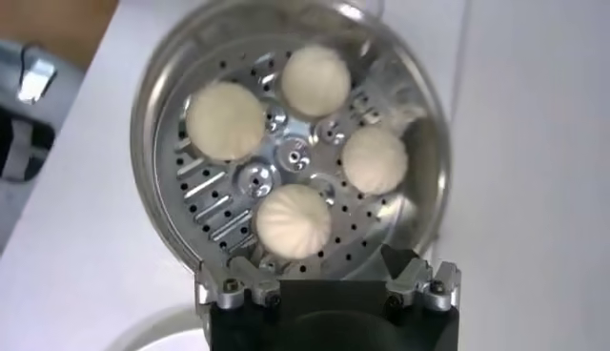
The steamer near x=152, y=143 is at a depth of twenty-seven centimetres.
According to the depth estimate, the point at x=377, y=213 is thirty-six centimetres from the camera.
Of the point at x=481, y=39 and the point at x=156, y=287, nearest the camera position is the point at x=156, y=287.
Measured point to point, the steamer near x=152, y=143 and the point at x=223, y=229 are ten centimetres apart.
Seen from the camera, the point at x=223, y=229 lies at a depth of thirty-one centimetres.
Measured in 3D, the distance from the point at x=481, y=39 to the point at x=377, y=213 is forty-seven centimetres.
